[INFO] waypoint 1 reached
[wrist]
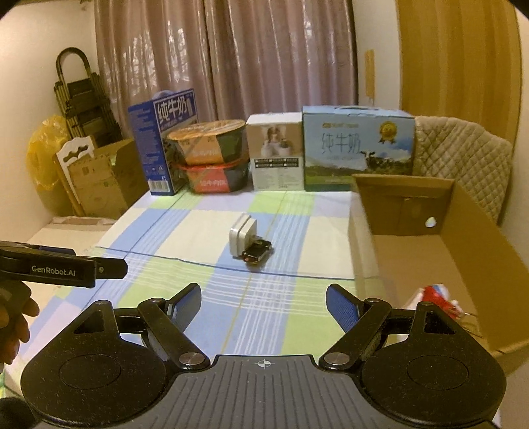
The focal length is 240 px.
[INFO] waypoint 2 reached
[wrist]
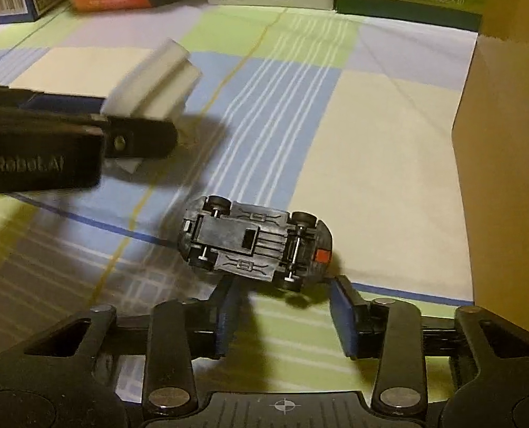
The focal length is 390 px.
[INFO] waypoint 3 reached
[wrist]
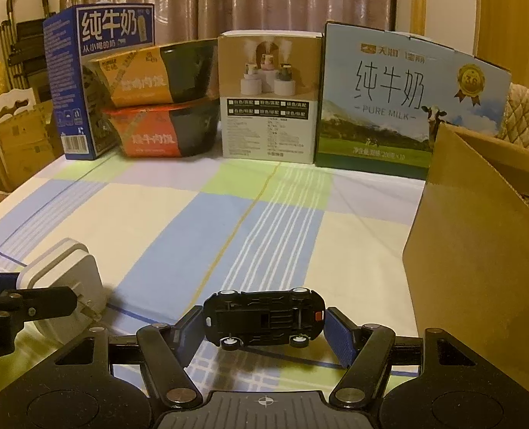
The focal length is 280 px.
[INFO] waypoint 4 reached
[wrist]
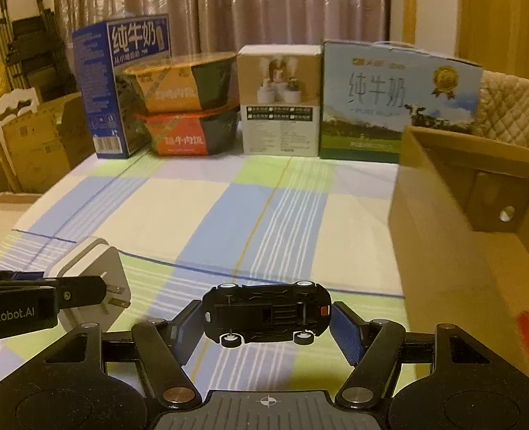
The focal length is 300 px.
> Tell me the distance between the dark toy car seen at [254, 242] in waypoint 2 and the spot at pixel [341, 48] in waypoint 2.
Around 8.9 inches, point to point.
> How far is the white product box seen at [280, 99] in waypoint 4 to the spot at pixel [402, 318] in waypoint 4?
Close to 14.6 inches.
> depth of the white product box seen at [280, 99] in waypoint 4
18.5 inches or so.
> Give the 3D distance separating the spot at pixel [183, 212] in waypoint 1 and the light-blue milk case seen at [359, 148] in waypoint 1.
Roughly 17.9 inches.
